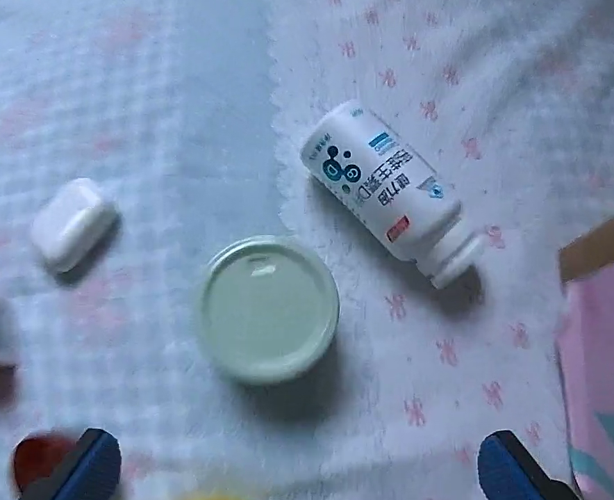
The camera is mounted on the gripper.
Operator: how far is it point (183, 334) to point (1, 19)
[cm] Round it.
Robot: ~38 centimetres.
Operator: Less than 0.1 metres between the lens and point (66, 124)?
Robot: No.
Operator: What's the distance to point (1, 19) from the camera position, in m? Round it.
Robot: ~0.30 metres.
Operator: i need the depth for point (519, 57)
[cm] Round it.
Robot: ~28 centimetres.
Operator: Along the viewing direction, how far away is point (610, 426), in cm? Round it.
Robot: ~17 centimetres.
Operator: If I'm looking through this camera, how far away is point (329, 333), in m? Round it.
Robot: ~0.19 metres.
